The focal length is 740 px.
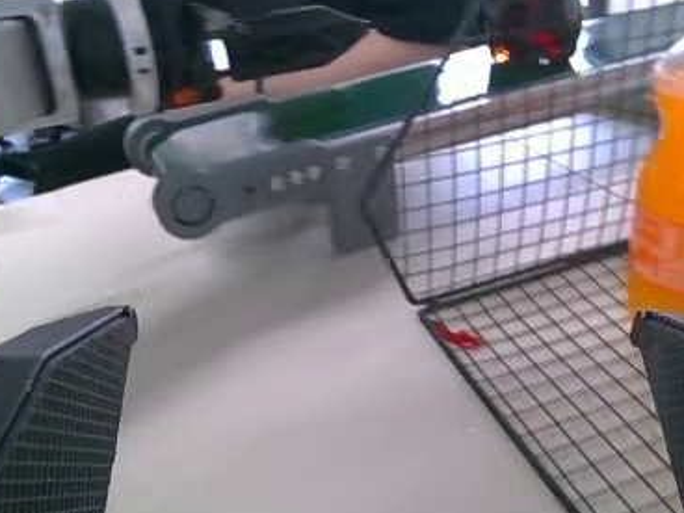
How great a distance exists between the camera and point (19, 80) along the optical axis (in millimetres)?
333

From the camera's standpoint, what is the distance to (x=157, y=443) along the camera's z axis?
1.069 feet

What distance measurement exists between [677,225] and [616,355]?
0.215 feet

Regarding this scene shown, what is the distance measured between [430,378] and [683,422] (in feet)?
0.829

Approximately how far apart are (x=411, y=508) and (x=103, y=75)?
24.5cm

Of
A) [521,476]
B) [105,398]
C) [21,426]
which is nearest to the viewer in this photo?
[21,426]

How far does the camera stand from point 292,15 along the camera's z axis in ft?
1.236

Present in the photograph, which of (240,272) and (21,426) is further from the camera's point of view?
(240,272)

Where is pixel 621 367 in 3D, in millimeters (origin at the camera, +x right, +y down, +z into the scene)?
(124, 49, 326)

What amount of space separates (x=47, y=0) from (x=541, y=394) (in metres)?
0.284

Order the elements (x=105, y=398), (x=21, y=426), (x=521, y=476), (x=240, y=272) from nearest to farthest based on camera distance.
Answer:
(x=21, y=426) → (x=105, y=398) → (x=521, y=476) → (x=240, y=272)

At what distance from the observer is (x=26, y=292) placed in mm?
459

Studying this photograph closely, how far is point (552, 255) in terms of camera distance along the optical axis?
0.414 meters

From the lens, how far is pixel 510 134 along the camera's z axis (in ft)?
1.576

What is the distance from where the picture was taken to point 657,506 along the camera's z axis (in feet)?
0.858

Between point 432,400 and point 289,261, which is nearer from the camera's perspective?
point 432,400

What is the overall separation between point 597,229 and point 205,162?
227 mm

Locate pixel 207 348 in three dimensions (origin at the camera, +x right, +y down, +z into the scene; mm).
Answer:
(-71, 49, 385)

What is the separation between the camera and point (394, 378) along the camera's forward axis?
0.344 m

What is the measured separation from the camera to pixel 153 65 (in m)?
0.362

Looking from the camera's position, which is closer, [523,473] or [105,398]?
[105,398]

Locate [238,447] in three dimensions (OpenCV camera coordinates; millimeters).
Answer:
(-45, 84, 318)

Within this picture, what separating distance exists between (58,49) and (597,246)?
11.81 inches
